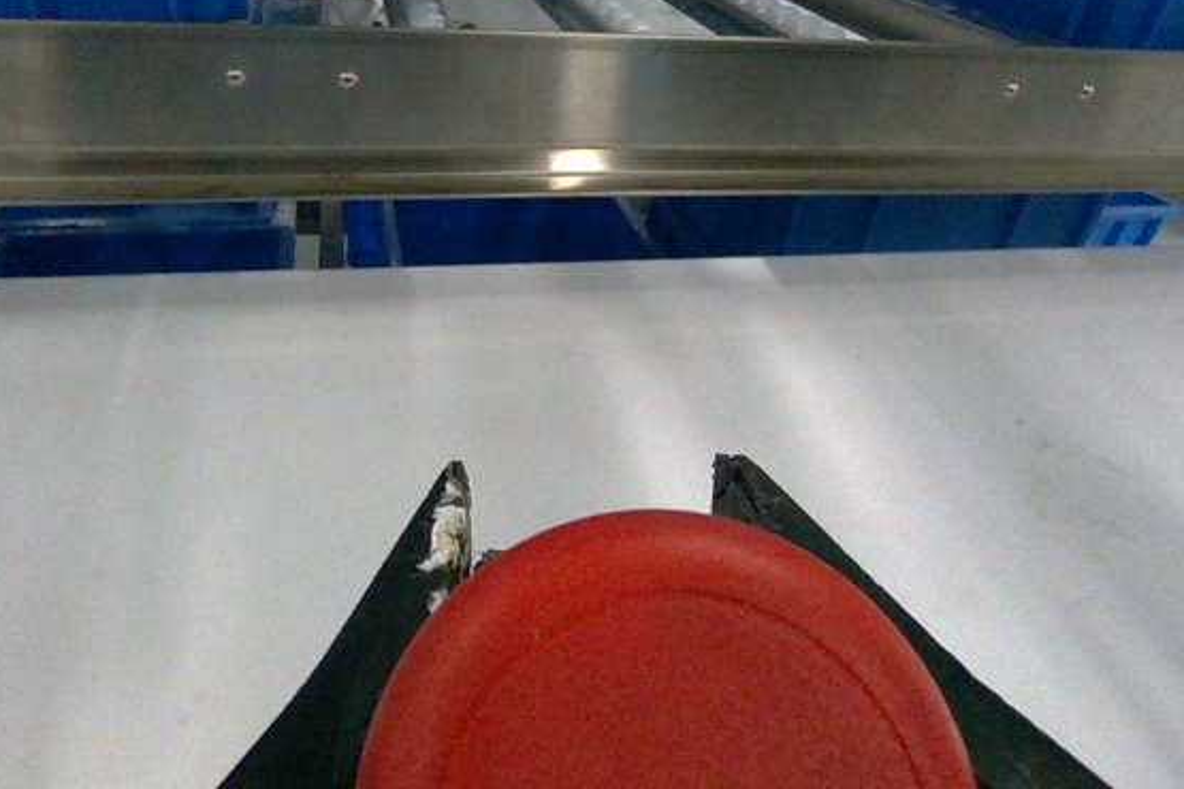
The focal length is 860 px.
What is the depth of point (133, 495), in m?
0.420
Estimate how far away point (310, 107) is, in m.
0.458
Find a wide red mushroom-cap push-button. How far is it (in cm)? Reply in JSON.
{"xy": [636, 649], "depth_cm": 6.1}
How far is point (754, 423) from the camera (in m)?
0.500
